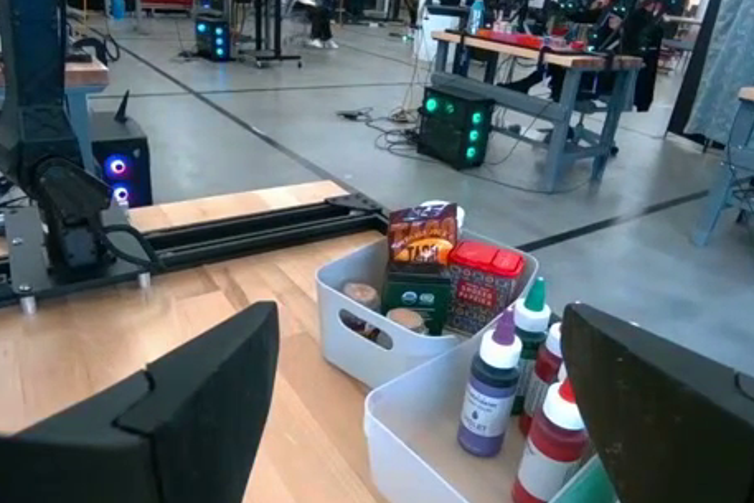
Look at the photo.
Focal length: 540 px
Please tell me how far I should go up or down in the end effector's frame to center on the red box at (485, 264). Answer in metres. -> Down 0.146 m
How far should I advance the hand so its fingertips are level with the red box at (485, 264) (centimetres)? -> 36.4 cm
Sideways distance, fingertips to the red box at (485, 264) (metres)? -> Right 0.092 m
